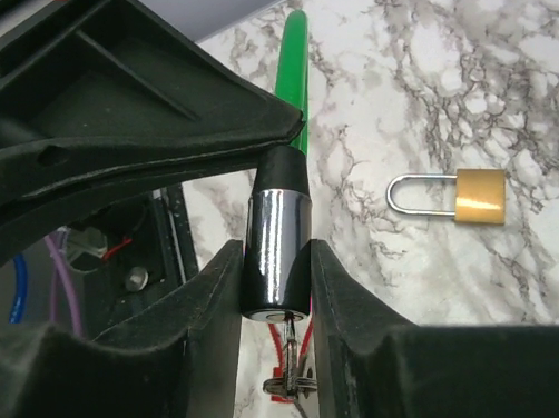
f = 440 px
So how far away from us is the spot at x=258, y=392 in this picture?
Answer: Its depth is about 436 mm.
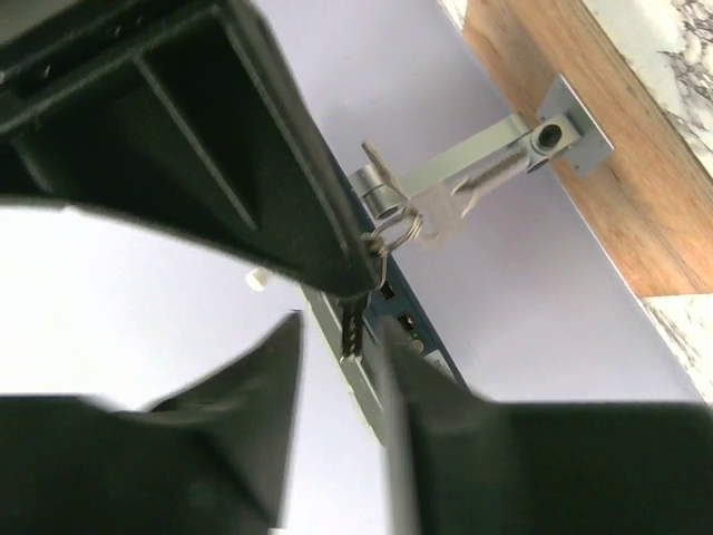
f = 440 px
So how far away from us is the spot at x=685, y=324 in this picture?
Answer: Its depth is about 521 mm.
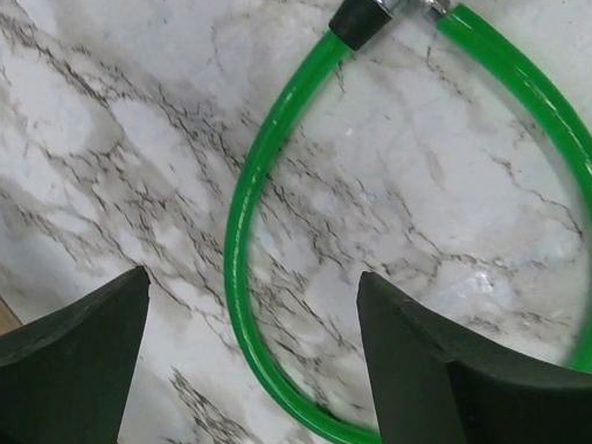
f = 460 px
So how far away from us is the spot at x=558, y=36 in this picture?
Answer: Its depth is about 188 mm.
